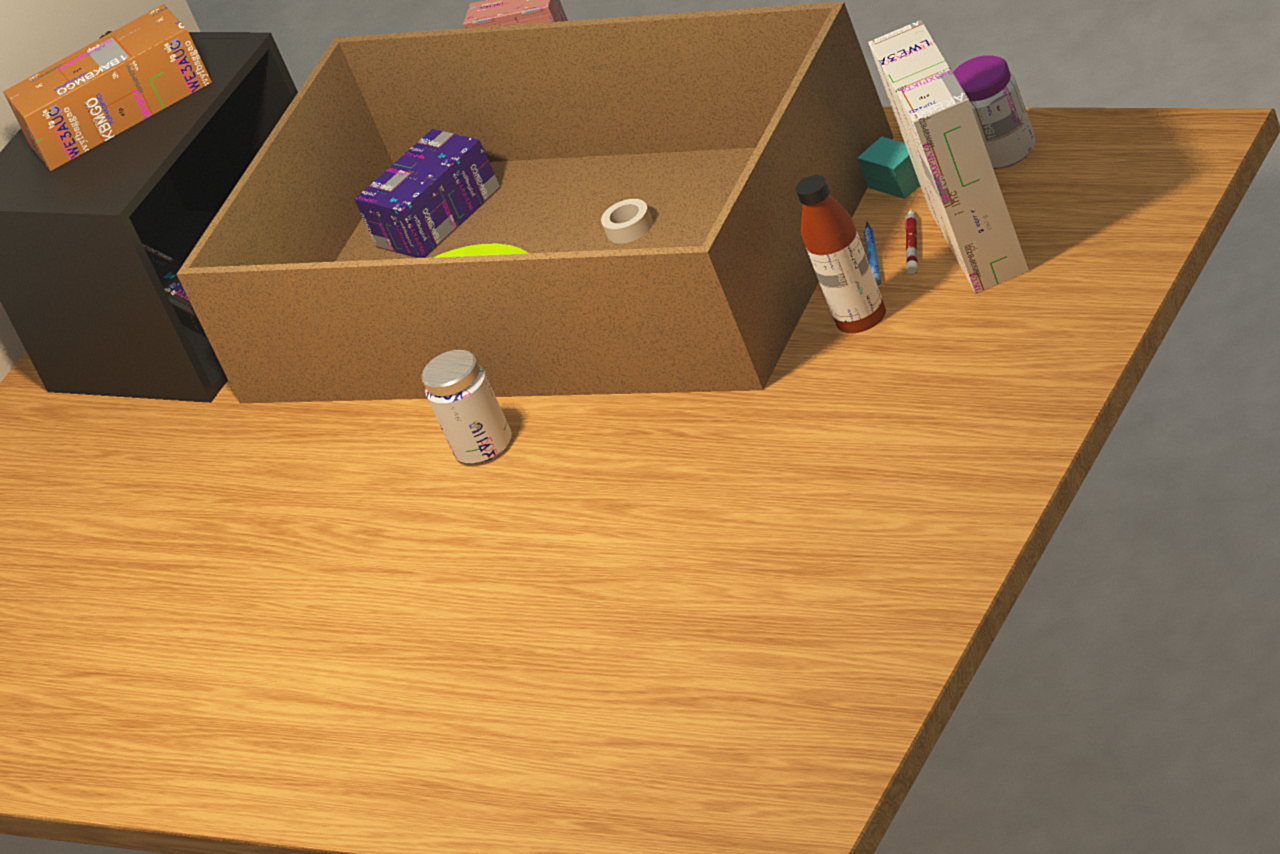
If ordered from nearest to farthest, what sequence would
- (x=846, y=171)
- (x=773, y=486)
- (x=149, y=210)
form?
(x=773, y=486) → (x=846, y=171) → (x=149, y=210)

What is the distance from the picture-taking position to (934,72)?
4.291 metres

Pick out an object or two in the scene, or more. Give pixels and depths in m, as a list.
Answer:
- pen (911, 243): 4.438 m

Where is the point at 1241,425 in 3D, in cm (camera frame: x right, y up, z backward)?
(67.5, 0.2, -507.9)

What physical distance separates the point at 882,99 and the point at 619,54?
1234mm

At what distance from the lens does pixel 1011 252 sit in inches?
170.80

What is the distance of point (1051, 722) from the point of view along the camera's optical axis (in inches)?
188.73

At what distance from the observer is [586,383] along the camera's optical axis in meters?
4.429

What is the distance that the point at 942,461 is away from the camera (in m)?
4.166

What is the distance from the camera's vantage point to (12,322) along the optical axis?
4717 millimetres

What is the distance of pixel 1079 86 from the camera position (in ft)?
18.773

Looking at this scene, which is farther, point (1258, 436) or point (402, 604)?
point (1258, 436)

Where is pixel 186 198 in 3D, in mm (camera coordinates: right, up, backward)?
(-494, 249, -4932)

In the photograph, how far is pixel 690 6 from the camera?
6.193m

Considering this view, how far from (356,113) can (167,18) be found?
0.872ft

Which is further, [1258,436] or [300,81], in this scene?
[300,81]

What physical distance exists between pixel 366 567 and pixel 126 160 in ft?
1.789

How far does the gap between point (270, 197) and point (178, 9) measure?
458mm
